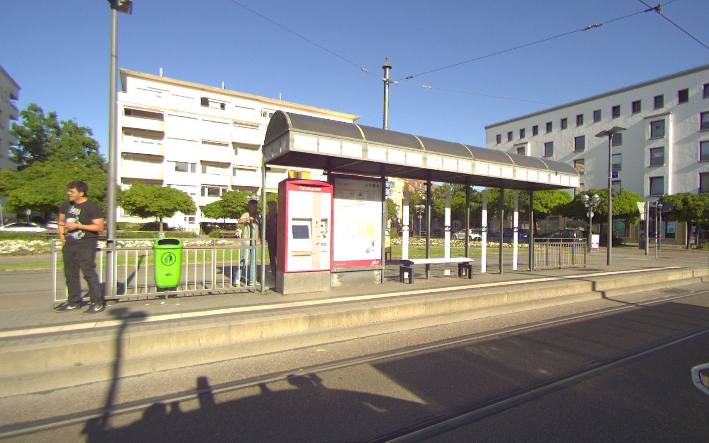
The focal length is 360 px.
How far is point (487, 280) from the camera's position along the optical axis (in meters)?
7.74

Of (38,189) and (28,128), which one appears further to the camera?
(28,128)

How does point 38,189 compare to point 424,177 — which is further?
point 38,189

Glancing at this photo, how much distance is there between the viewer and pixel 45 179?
85.8 feet

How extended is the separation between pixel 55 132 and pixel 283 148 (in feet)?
254

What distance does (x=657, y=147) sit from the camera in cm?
4182

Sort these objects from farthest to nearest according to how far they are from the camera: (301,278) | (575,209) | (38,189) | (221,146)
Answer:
(221,146), (575,209), (38,189), (301,278)

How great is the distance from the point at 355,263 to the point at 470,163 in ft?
9.98

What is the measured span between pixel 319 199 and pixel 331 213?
2.23 feet

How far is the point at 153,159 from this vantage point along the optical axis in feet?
144

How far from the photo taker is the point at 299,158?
6900 mm

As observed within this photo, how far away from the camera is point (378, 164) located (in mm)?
7762

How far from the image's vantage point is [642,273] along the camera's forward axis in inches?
383

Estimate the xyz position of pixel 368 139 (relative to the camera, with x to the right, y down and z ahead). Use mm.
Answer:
(193, -1373, 6109)

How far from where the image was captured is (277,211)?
6566mm

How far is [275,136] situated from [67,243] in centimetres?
314

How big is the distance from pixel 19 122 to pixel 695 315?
263ft

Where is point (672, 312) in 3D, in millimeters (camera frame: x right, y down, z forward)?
(5650, 1528, 6507)

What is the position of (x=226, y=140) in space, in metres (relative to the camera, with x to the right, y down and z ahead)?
(-17.34, -10.69, 48.36)

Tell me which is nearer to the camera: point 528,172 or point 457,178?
point 528,172

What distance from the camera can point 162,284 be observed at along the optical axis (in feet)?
18.3

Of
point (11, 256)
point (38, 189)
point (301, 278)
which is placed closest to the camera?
point (301, 278)

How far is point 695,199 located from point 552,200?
1212 cm
